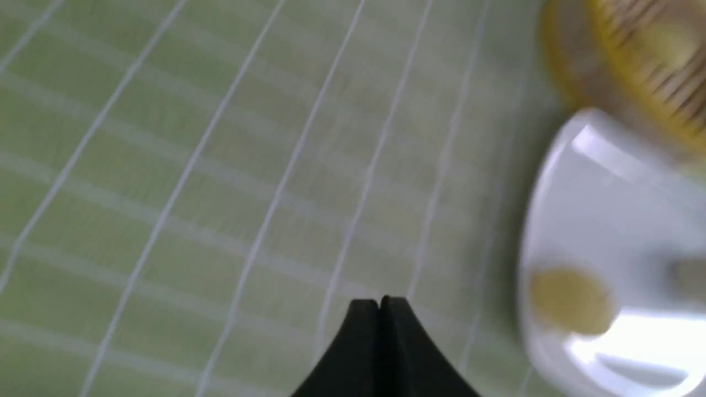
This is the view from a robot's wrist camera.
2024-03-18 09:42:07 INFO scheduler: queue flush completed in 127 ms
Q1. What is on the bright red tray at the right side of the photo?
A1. The tray is white, not red.

Q2. Of pixel (631,374) and pixel (303,227), which lies nearer to the camera?
A2. pixel (303,227)

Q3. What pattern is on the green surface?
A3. A grid of pale crossing lines

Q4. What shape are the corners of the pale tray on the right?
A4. Rounded

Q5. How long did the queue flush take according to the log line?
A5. The queue flush took 127 ms.

